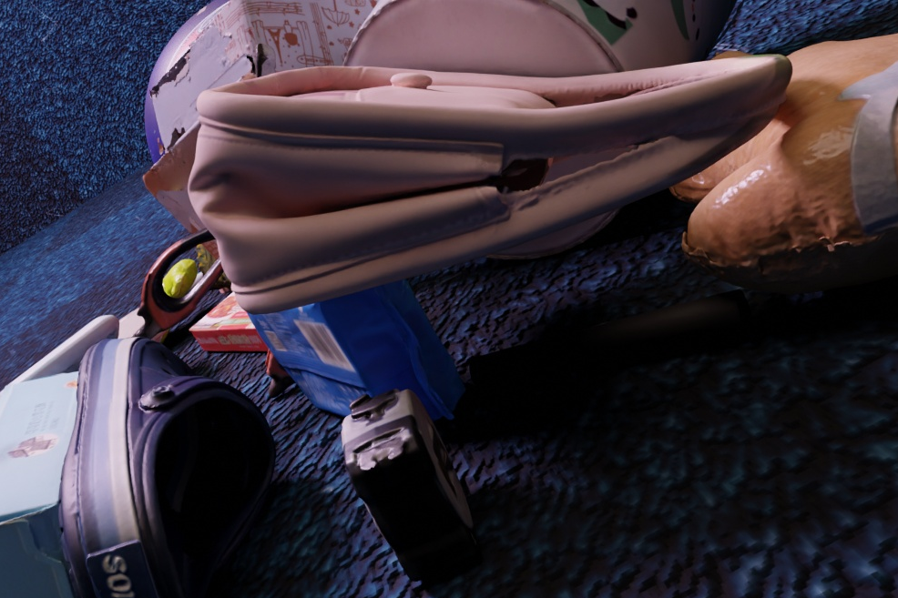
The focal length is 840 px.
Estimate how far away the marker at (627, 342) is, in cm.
38.7
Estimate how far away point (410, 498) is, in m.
0.325
